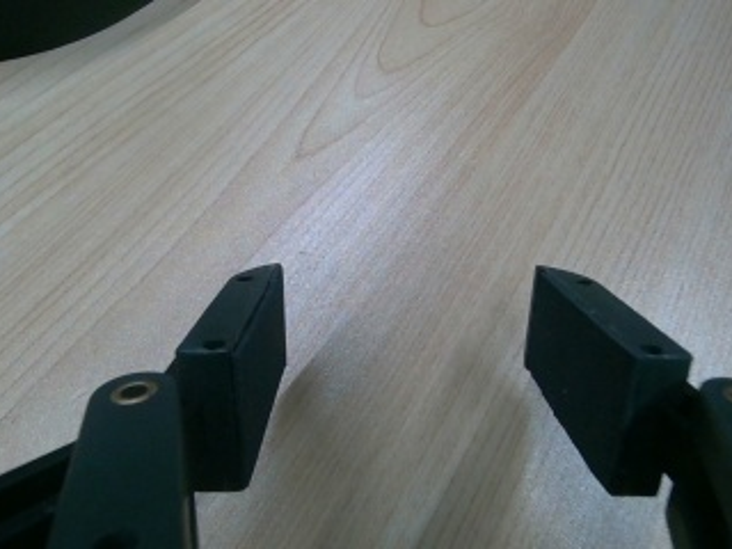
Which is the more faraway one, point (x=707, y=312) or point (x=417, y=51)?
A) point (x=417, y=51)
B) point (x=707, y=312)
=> A) point (x=417, y=51)
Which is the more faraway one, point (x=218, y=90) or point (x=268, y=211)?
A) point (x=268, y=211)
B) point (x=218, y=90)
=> B) point (x=218, y=90)
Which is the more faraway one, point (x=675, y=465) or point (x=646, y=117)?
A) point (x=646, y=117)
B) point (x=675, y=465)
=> A) point (x=646, y=117)
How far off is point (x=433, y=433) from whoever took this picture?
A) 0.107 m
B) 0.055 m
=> A) 0.107 m
